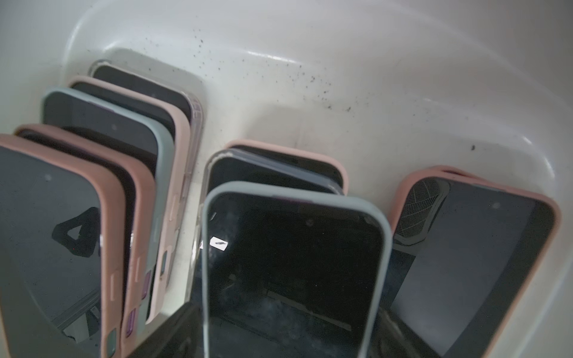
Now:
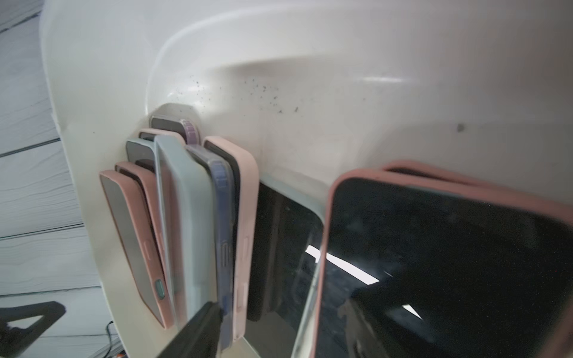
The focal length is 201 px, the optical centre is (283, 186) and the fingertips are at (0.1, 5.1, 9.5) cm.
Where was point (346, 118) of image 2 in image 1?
[400, 127]
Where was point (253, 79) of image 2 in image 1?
[300, 65]
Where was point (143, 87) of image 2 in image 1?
[76, 19]
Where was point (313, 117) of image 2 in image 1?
[367, 120]
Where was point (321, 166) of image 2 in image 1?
[366, 165]
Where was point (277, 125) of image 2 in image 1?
[323, 120]
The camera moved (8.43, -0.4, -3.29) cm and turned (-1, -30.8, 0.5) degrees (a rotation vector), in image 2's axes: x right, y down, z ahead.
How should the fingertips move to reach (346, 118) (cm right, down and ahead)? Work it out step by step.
In image 1: (400, 127)
Lens distortion: small
Corrected for the turn = (400, 127) rotated by (1, 30.8, -0.5) degrees = (647, 72)
Disparity in x = 647 - 346 = 301 px
Pixels from centre = 647 - 283 = 364 px
Depth = (focal length × move right - pixels from centre × move ahead) / disparity = (201 × 8.43 - 364 × (-3.29)) / 301 = (1694.43 - (-1197.56)) / 301 = 2891.99 / 301 = 9.6 cm
Right of the camera ≈ 3.0 cm
Down from the camera ≈ -3.0 cm
From the fingertips = (right, down, depth) - fingertips = (3.0, -3.0, 9.6) - (0.1, 5.1, 9.5) = (2.9, -8.1, 0.1) cm
If I closed now, would that point be between the fingertips? no
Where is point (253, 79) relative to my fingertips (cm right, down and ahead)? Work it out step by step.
In image 1: (300, 65)
Lens distortion: small
Corrected for the turn = (300, 65) rotated by (1, 30.8, -0.5) degrees = (427, 31)
Disparity in x = 427 - 253 = 174 px
Pixels from centre = 427 - 283 = 144 px
Depth = (focal length × move right - pixels from centre × move ahead) / disparity = (201 × 8.43 - 144 × (-3.29)) / 174 = (1694.43 - (-473.76)) / 174 = 2168.19 / 174 = 12.5 cm
Right of the camera ≈ -1.9 cm
Down from the camera ≈ -6.2 cm
From the fingertips = (right, down, depth) - fingertips = (-1.9, -6.2, 12.5) - (0.1, 5.1, 9.5) = (-2.0, -11.3, 3.0) cm
If I closed now, would that point be between the fingertips? no
